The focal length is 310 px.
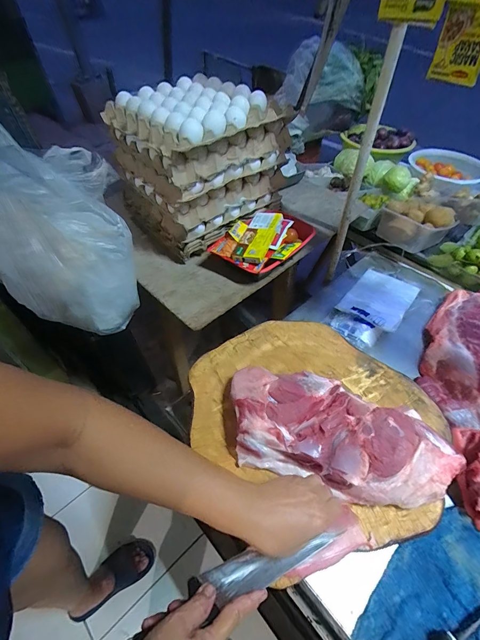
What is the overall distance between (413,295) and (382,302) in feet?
0.325

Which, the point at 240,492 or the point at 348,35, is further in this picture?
the point at 348,35

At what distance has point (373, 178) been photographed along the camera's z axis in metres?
1.111

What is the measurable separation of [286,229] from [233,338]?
271 millimetres

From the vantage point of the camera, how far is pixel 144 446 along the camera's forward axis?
34.0cm

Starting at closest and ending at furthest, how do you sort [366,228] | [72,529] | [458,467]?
[458,467] → [366,228] → [72,529]

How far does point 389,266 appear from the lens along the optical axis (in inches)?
35.57

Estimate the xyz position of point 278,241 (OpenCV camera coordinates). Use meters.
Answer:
(0.081, -0.165, 0.663)

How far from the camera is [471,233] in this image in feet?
3.021

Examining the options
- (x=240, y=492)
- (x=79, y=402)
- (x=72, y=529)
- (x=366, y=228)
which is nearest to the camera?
(x=79, y=402)

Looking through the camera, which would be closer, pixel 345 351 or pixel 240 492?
pixel 240 492

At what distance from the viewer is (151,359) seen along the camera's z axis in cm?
149.7

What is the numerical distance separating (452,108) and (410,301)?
957mm

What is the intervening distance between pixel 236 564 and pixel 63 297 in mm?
523

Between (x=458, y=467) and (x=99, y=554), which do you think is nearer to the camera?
(x=458, y=467)

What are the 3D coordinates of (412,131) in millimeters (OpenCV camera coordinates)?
(693, -759, 1267)

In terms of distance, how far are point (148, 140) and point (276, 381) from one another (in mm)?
496

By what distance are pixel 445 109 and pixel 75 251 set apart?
56.81 inches

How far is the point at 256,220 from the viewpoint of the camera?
68.1 cm

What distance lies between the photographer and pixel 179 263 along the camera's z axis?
2.273 ft

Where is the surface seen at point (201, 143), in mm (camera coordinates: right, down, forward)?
(-66, -302, 540)

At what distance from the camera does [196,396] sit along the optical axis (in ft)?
1.786

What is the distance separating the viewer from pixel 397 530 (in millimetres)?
430
